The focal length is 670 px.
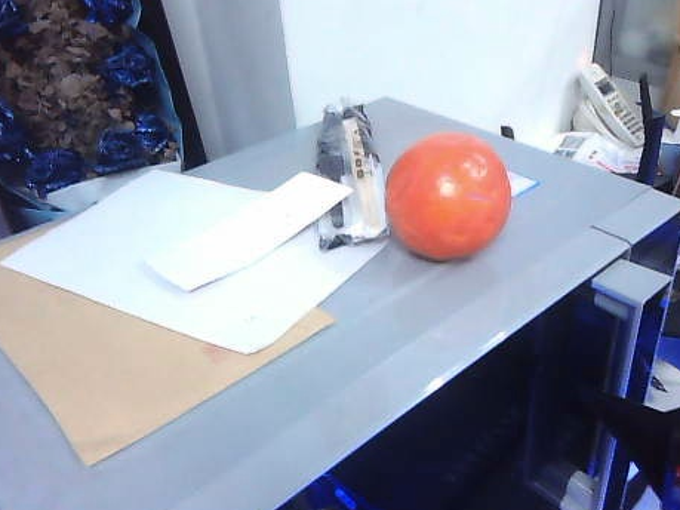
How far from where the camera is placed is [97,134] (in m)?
0.673

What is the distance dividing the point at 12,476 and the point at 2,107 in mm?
424

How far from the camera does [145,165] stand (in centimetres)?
70.1

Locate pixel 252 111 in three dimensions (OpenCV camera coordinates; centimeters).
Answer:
(-10.7, -17.5, 83.1)

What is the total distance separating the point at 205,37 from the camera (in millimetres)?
848

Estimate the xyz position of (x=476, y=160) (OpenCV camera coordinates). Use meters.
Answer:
(0.078, -0.054, 0.381)

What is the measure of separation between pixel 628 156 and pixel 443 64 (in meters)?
0.335

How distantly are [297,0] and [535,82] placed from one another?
1.536 ft

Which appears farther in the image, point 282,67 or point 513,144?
point 282,67

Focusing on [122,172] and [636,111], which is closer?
[122,172]

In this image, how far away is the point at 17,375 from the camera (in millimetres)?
364

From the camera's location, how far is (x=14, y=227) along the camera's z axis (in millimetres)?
655

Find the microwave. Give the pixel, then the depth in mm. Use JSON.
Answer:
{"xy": [340, 381], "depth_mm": 341}

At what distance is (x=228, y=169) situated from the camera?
1.789 ft

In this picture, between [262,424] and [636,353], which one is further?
[636,353]

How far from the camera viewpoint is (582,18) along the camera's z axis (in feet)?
3.388

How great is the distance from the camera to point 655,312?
40.0 cm

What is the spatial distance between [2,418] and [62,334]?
60mm
